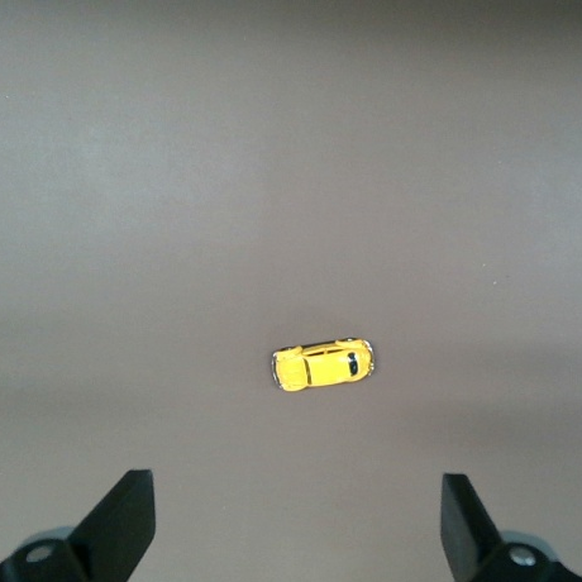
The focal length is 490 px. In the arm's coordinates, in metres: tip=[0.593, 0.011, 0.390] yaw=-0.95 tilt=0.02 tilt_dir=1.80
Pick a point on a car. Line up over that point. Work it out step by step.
Car: at (323, 365)
Spot straight below the gripper: (328, 322)
Error right in the picture ≈ -0.006 m
Error up in the picture ≈ -0.041 m
Picture right, in the arm's axes = (cos(yaw), sin(yaw)) = (cos(-0.95), sin(-0.95)) = (0.582, -0.813)
Picture up, in the arm's axes = (-sin(yaw), cos(yaw)) = (0.813, 0.582)
Move = error right × picture right + error up × picture up = -0.006 × (0.582, -0.813) + (-0.041) × (0.813, 0.582) = (-0.037, -0.019) m
New position = tip + move = (0.593, 0.011) + (-0.037, -0.019) = (0.556, -0.008) m
Length of the move = √((-0.037)² + (-0.019)²) = 0.042 m
Lined up before the move (within 0.02 m)? 0.042 ≥ 0.02, so no
